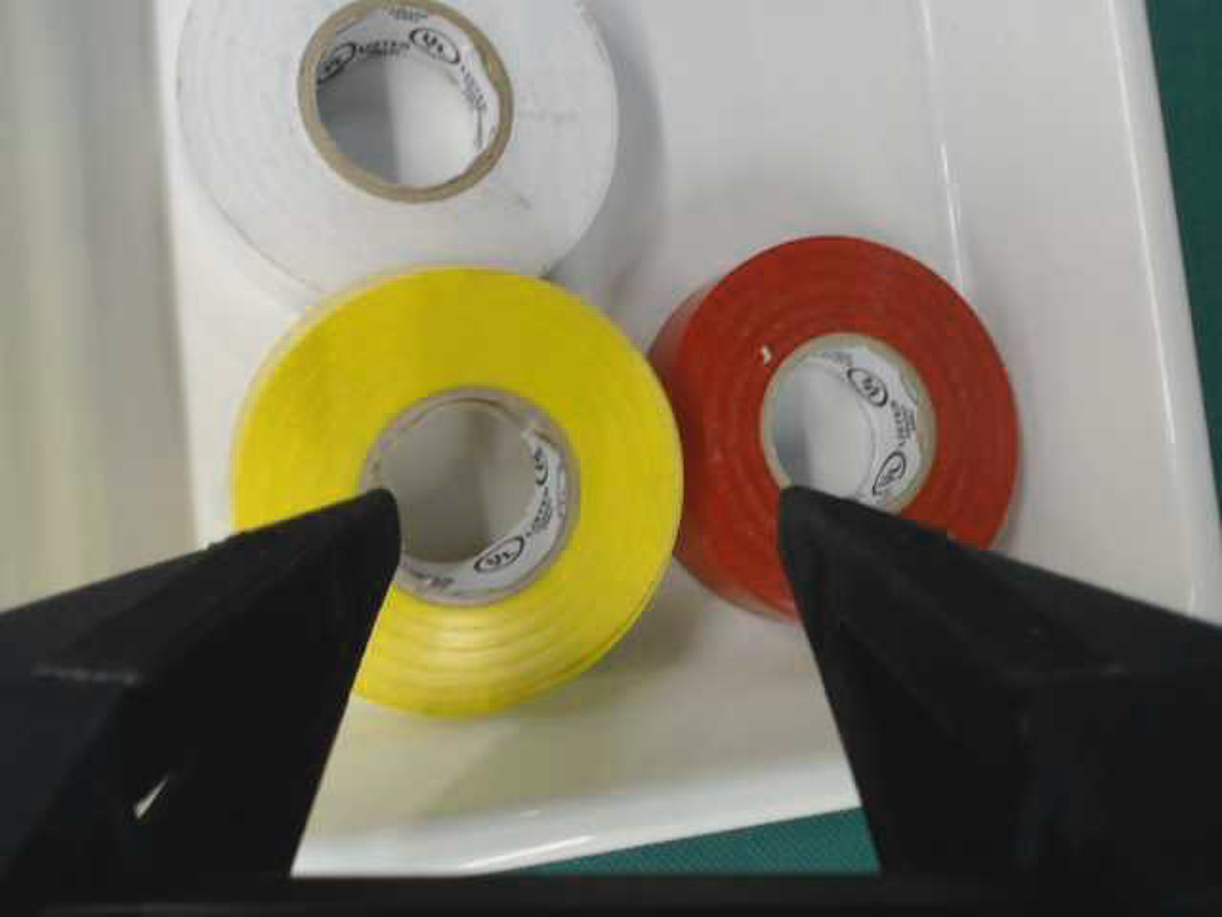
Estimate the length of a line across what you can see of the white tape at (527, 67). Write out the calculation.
Real size ≈ 7.3 cm
Edge pixels: (186, 146), (615, 146)
Apparent size = 615 - 186 = 429 px
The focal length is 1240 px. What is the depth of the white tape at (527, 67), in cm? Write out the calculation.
Distance from the camera = focal length × real size / apparent size = 1240 × 7.3 / 429 = 21.1 cm
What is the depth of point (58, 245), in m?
0.210
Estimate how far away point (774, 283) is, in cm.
22.8
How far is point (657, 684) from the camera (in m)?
0.230
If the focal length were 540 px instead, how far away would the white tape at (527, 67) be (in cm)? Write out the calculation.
Distance from the camera = focal length × real size / apparent size = 540 × 7.3 / 429 = 9.2 cm
